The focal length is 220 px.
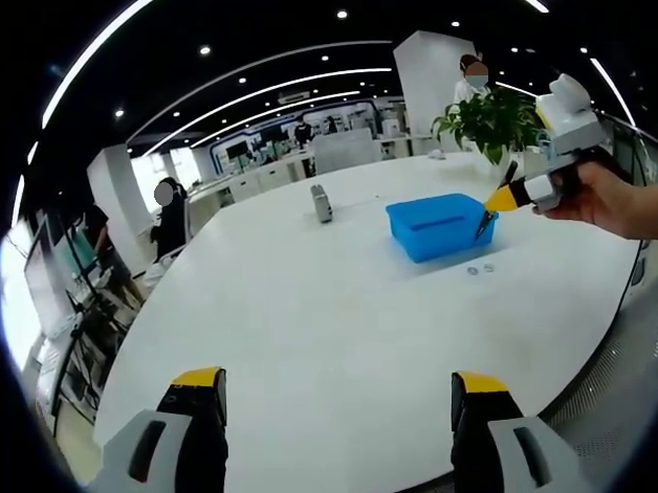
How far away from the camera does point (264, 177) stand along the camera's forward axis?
2.468 meters

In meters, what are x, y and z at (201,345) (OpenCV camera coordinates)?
(-0.191, 0.141, 0.264)

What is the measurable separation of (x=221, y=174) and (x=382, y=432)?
5895mm

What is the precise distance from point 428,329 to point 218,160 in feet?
19.714

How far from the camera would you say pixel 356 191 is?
68.6 cm

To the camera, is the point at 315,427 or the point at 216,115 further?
the point at 216,115

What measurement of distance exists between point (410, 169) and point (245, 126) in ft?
17.531

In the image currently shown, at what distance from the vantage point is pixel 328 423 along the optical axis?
14.8 centimetres

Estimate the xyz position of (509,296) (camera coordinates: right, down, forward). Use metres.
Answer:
(0.224, 0.058, 0.203)

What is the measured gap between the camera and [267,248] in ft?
1.577

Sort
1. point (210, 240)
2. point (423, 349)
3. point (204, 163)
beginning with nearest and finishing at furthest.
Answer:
point (423, 349)
point (210, 240)
point (204, 163)

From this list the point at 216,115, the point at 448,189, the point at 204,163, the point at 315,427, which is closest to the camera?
the point at 315,427

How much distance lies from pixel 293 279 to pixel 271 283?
1.62 inches

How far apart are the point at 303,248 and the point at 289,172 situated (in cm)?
236.5

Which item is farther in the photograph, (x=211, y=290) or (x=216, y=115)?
(x=216, y=115)

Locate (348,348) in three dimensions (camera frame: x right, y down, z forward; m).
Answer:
(0.020, 0.107, 0.217)

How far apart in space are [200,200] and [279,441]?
355.1 cm

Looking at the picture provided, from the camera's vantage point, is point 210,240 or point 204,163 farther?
point 204,163

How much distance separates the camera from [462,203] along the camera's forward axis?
37.6 cm

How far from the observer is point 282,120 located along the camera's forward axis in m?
4.762

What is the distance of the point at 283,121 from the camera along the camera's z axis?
187.63 inches

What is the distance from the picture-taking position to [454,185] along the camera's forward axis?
57.0 cm

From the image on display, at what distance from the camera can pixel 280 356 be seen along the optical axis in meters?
0.227
